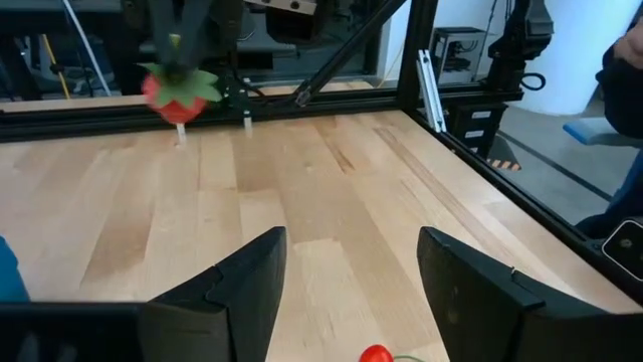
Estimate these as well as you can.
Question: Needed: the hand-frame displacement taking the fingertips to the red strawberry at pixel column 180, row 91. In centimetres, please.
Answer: 8.8 centimeters left / 4.3 centimeters up / 8.4 centimeters forward

